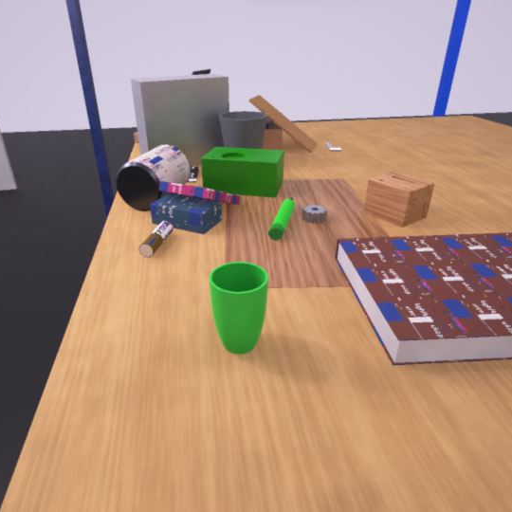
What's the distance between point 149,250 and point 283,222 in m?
Approximately 0.172 metres
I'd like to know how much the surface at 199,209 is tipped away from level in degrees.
Approximately 1°
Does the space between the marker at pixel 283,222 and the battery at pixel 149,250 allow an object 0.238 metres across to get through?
No
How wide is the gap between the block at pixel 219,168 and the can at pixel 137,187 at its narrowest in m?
Approximately 0.021 metres
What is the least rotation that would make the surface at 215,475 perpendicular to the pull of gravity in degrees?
Approximately 0°
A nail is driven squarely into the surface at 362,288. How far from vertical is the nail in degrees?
Approximately 88°
